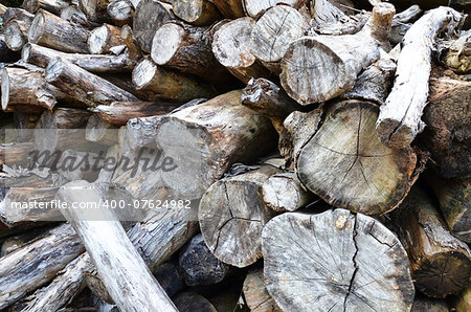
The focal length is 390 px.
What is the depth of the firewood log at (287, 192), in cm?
193.9
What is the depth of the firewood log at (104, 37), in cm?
349.2
